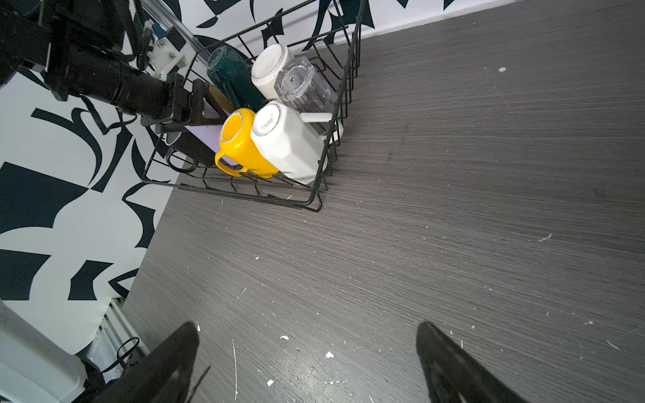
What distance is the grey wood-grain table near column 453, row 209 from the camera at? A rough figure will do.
About 0.28 meters
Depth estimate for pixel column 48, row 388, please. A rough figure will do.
About 0.32 meters
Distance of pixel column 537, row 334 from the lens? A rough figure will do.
About 0.21 meters
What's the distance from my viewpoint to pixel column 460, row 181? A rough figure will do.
About 0.29 meters
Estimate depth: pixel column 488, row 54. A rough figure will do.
About 0.32 meters
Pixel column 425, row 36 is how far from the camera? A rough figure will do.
About 0.38 meters
